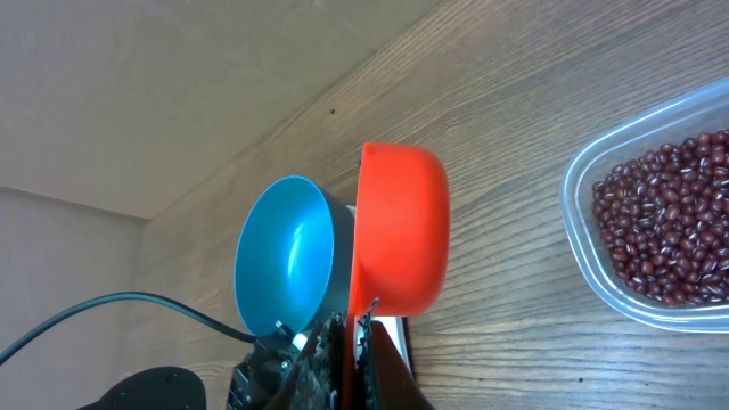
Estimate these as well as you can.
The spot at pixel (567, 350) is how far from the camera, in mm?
The depth is 270 millimetres.
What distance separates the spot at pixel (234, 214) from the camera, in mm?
Maybe 668 millimetres.
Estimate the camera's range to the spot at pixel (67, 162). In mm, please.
Estimated at 678 millimetres.
